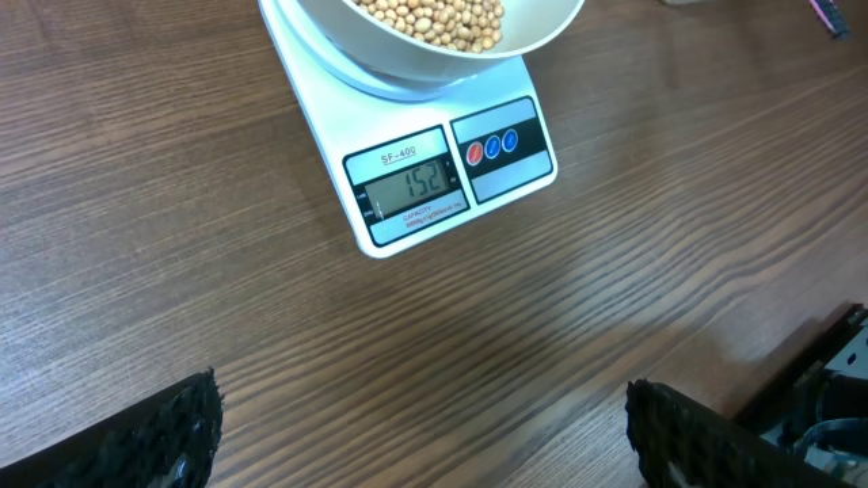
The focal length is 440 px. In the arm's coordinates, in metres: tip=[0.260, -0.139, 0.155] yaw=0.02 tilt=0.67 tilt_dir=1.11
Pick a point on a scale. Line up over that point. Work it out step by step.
Scale: at (436, 149)
Where the gripper would land: (329, 338)
Offset right in the image ≈ 0.056 m
Offset up in the image ≈ 0.113 m
Image right, in the arm's axes = (cos(yaw), sin(yaw)) = (cos(0.02), sin(0.02)) = (1.000, 0.020)
Image up, in the arm's axes = (-sin(yaw), cos(yaw)) = (-0.020, 1.000)
Move = offset right × image right + offset up × image up = 0.056 × (1.000, 0.020) + 0.113 × (-0.020, 1.000) = (0.054, 0.114) m
Goal = tip + move = (0.260, -0.139) + (0.054, 0.114) = (0.314, -0.025) m
Length of the move = √(0.054² + 0.114²) = 0.126 m
Lined up before moving (within 0.02 m)? 0.126 ≥ 0.02, so no
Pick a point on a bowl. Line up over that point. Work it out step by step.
Bowl: at (384, 49)
Where the gripper would land: (329, 338)
Offset right in the image ≈ 0.007 m
Offset up in the image ≈ 0.130 m
Image right, in the arm's axes = (cos(yaw), sin(yaw)) = (cos(0.02), sin(0.02)) = (1.000, 0.020)
Image up, in the arm's axes = (-sin(yaw), cos(yaw)) = (-0.020, 1.000)
Move = offset right × image right + offset up × image up = 0.007 × (1.000, 0.020) + 0.130 × (-0.020, 1.000) = (0.004, 0.130) m
Goal = tip + move = (0.260, -0.139) + (0.004, 0.130) = (0.264, -0.009) m
Length of the move = √(0.004² + 0.130²) = 0.130 m
Lined up before moving (within 0.02 m)? 0.130 ≥ 0.02, so no
